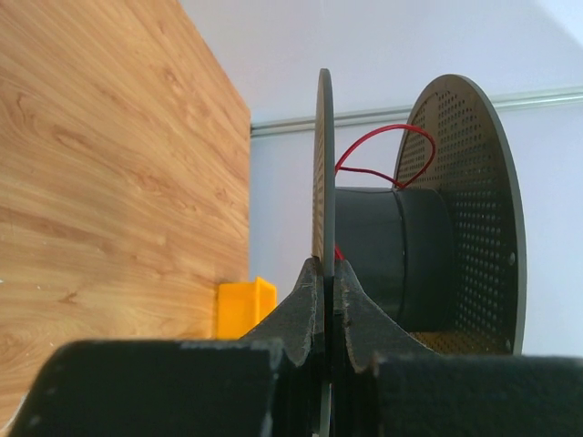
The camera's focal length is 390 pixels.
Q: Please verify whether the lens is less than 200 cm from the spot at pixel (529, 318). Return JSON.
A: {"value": true}
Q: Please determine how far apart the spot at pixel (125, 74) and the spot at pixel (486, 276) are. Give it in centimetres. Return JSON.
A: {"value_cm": 51.7}
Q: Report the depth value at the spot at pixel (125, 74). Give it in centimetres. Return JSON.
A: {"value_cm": 52.2}
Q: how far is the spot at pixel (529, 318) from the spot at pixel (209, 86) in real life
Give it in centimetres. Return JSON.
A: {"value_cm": 81.9}
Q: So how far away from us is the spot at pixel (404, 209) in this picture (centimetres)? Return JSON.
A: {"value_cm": 18.4}
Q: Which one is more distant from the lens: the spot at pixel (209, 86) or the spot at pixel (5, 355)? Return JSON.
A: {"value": "spot at pixel (209, 86)"}
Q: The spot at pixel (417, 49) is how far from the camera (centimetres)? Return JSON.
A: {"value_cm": 78.7}
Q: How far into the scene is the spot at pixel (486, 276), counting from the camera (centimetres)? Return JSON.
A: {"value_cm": 13.9}
